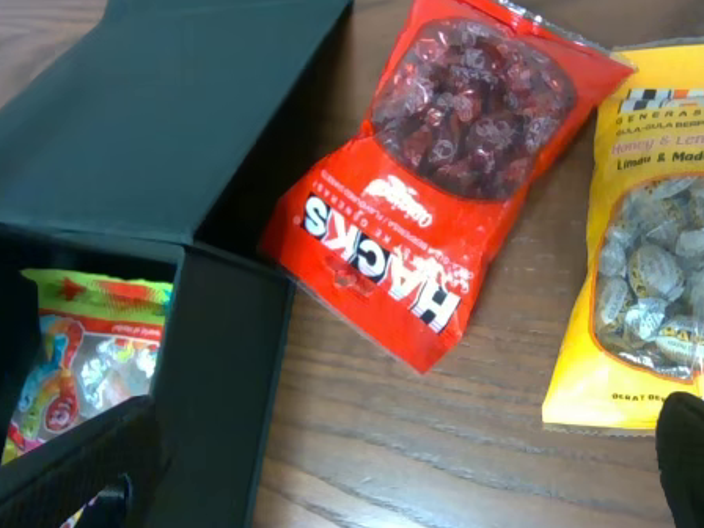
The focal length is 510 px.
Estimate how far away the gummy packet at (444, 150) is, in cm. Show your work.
True size ≈ 16.2 cm
Opposite edges: (341, 313), (532, 14)
Size in the image = √((532 − 341)² + (313 − 14)²) = 355 px
Depth = focal length × true size / size in the image = 510 × 16.2 / 355 = 23.3 cm
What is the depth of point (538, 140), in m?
0.214
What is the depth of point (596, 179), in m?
0.214
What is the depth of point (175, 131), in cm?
24.3
